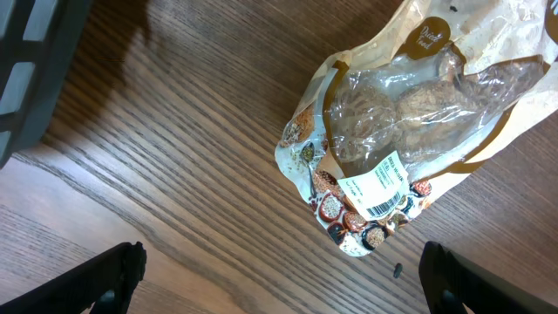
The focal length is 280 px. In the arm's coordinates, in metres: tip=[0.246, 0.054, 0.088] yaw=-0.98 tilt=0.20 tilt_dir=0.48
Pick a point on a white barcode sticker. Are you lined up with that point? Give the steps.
White barcode sticker: at (375, 190)
Where the gripper would land: (275, 169)
Error right in the image ≈ 0.059 m
Error up in the image ≈ -0.005 m
Image right, in the arm's axes = (cos(yaw), sin(yaw)) = (cos(-0.98), sin(-0.98)) = (0.557, -0.830)
Image up, in the arm's axes = (-sin(yaw), cos(yaw)) = (0.830, 0.557)
Move = error right × image right + error up × image up = 0.059 × (0.557, -0.830) + (-0.005) × (0.830, 0.557) = (0.029, -0.052) m
Goal = tip + move = (0.246, 0.054) + (0.029, -0.052) = (0.275, 0.002) m
Length of the move = √(0.029² + (-0.052)²) = 0.060 m
Lined up (within 0.02 m)? 0.060 ≥ 0.02, so no
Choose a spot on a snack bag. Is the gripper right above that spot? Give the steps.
Snack bag: at (421, 100)
Where the gripper would land: (275, 169)
Error right in the image ≈ 0.077 m
Error up in the image ≈ 0.048 m
Image right, in the arm's axes = (cos(yaw), sin(yaw)) = (cos(-0.98), sin(-0.98)) = (0.557, -0.830)
Image up, in the arm's axes = (-sin(yaw), cos(yaw)) = (0.830, 0.557)
Move = error right × image right + error up × image up = 0.077 × (0.557, -0.830) + 0.048 × (0.830, 0.557) = (0.083, -0.037) m
Goal = tip + move = (0.246, 0.054) + (0.083, -0.037) = (0.329, 0.017) m
Length of the move = √(0.083² + (-0.037)²) = 0.091 m
Lined up (within 0.02 m)? 0.091 ≥ 0.02, so no
